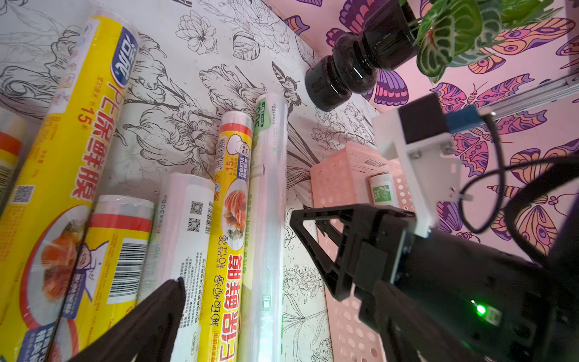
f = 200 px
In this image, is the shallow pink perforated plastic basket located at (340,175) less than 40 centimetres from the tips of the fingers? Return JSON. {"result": true}
